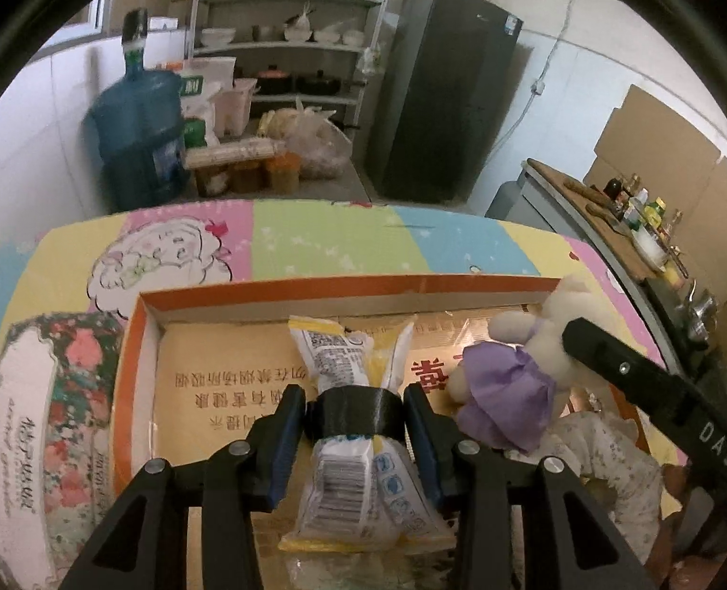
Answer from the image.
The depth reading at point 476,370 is 130mm.
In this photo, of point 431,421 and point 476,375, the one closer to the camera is point 431,421.
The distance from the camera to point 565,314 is 124mm.
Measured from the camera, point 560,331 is 123mm away.
